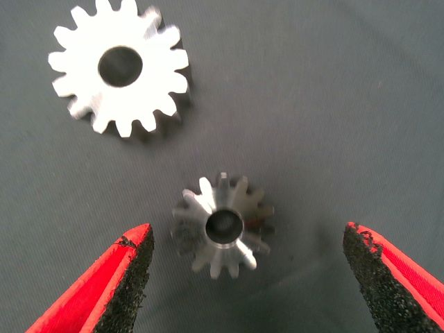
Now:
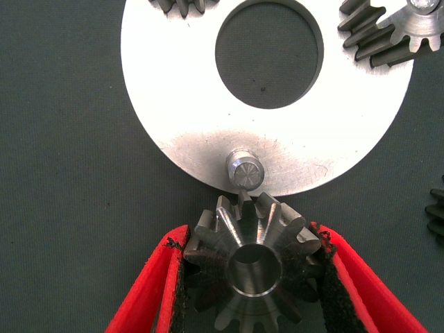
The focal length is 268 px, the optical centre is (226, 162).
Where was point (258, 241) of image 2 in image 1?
moved
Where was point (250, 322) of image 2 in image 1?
on the gripper
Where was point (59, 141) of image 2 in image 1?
out of view
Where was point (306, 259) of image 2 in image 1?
on the gripper
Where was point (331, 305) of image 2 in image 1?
on the gripper
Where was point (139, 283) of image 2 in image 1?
on the gripper
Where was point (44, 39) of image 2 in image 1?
out of view
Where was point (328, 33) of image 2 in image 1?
out of view
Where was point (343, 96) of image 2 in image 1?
out of view
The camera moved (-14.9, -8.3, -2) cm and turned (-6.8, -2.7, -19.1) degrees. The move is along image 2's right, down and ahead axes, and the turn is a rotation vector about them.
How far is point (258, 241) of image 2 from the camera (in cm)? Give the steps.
Same point in image 1: it moved, so can't triangulate
Depth ≈ 7.6 cm
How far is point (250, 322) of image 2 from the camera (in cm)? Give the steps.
Same point in image 1: it moves with the camera, so can't triangulate
Depth ≈ 7.7 cm
